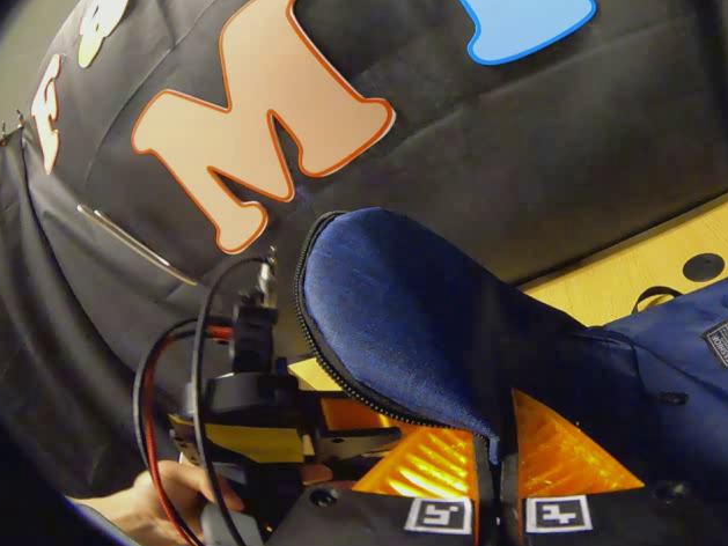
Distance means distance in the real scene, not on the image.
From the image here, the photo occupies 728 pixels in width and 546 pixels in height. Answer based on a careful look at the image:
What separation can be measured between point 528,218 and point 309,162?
27.8 centimetres

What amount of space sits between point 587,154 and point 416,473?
15.49 inches

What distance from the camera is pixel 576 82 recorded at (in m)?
0.282

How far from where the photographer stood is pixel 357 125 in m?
0.386

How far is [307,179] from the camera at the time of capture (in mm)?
450

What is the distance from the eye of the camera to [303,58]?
35.4 cm

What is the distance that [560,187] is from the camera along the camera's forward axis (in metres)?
0.368

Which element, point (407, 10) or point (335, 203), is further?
point (335, 203)

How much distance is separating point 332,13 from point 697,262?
1.700 ft

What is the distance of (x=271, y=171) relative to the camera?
1.495 feet

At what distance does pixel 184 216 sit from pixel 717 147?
0.768 m

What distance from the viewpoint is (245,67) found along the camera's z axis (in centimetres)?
37.8

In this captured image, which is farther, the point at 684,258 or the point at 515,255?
the point at 515,255

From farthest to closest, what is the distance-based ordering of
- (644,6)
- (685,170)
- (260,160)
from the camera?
(260,160), (685,170), (644,6)

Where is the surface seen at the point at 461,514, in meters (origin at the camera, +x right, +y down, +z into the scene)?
(0.015, 0.063, 0.066)

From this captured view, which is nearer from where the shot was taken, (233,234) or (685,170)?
(685,170)

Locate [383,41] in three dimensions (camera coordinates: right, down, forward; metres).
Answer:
(-0.002, -0.268, 0.319)

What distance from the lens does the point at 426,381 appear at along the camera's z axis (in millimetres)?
108

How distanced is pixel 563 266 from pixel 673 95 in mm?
296

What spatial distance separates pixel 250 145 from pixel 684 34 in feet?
1.747

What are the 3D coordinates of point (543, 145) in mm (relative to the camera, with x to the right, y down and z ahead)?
(185, -157, 341)

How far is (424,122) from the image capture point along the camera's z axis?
36.3 centimetres

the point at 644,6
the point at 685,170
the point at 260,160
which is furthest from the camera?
the point at 260,160
